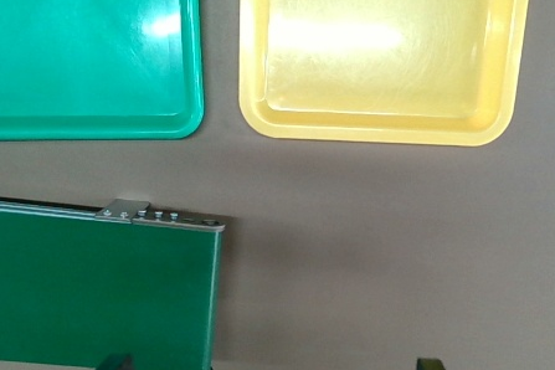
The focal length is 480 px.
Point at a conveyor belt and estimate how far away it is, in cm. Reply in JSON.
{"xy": [60, 284], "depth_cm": 44.0}
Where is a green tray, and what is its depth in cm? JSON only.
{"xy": [54, 13], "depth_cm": 45.2}
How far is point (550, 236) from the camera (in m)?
0.523
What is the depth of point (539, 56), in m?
0.479
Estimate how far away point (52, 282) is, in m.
0.439
